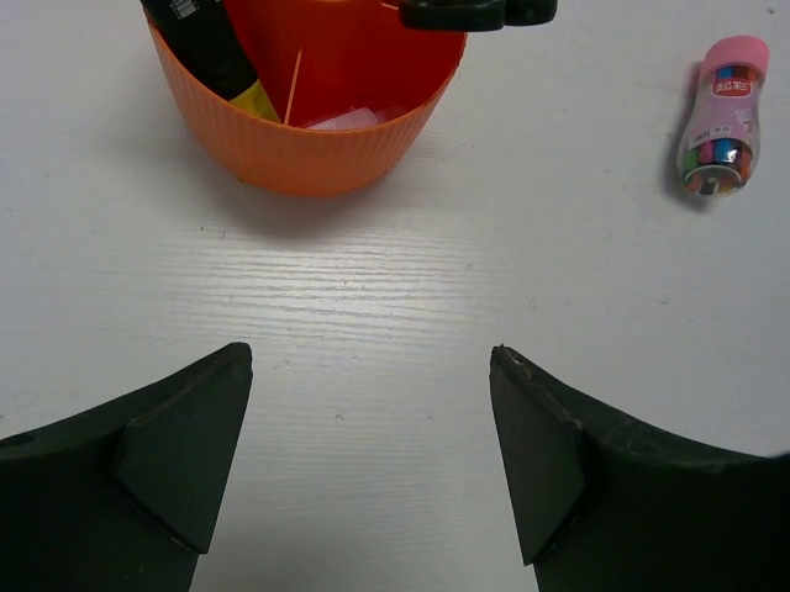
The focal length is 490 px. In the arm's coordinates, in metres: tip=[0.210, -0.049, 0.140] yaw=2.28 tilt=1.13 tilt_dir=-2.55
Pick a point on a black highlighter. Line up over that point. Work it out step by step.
Black highlighter: pixel (210, 49)
Where the gripper would land: (318, 382)
Gap right in the picture ≈ -0.061 m
Gap up in the picture ≈ 0.134 m
Picture right, in the arm's axes = (cos(yaw), sin(yaw)) = (cos(2.28), sin(2.28)) = (-0.651, 0.759)
Picture up, in the arm's axes = (-sin(yaw), cos(yaw)) = (-0.759, -0.651)
Move = gap right × picture right + gap up × picture up = -0.061 × (-0.651, 0.759) + 0.134 × (-0.759, -0.651) = (-0.062, -0.134) m
New position = tip + move = (0.210, -0.049) + (-0.062, -0.134) = (0.148, -0.183) m
Length of the move = √((-0.062)² + (-0.134)²) = 0.148 m
Lined up before the move (within 0.02 m)? 0.148 ≥ 0.02, so no
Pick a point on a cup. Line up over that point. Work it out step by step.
Cup: pixel (309, 136)
Where the gripper would land: (318, 382)
Gap right in the picture ≈ -0.018 m
Gap up in the picture ≈ 0.099 m
Picture right, in the arm's axes = (cos(yaw), sin(yaw)) = (cos(2.28), sin(2.28)) = (-0.651, 0.759)
Picture up, in the arm's axes = (-sin(yaw), cos(yaw)) = (-0.759, -0.651)
Move = gap right × picture right + gap up × picture up = -0.018 × (-0.651, 0.759) + 0.099 × (-0.759, -0.651) = (-0.063, -0.078) m
New position = tip + move = (0.210, -0.049) + (-0.063, -0.078) = (0.147, -0.127) m
Length of the move = √((-0.063)² + (-0.078)²) = 0.100 m
Lined up before the move (within 0.02 m)? 0.100 ≥ 0.02, so no
